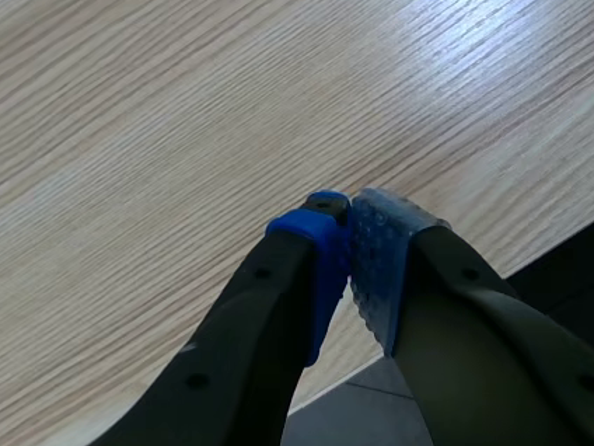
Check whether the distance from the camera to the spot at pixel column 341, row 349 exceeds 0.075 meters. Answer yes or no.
yes
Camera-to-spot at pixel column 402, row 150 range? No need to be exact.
0.18 meters
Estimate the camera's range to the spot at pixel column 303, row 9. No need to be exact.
0.19 meters
